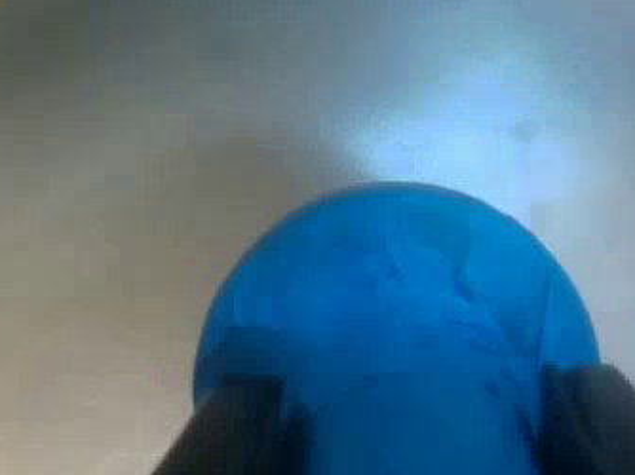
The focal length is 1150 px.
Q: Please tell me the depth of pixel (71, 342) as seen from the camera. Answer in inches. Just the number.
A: 8.7
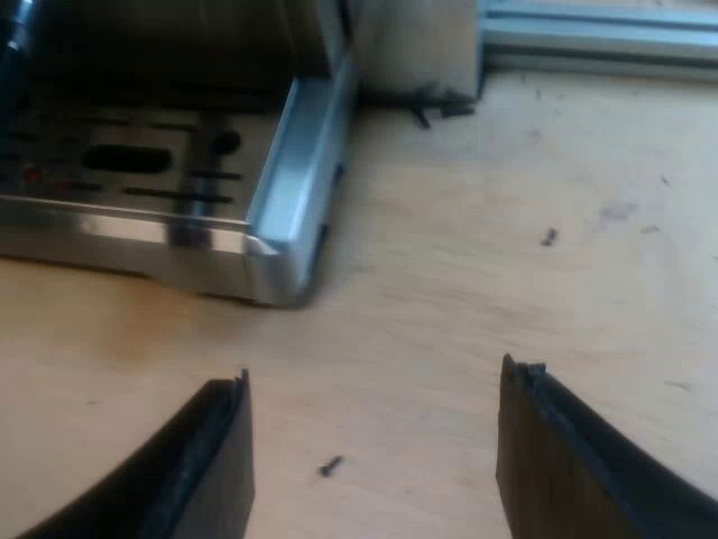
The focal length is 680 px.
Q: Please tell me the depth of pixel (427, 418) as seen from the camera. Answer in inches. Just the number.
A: 14.3
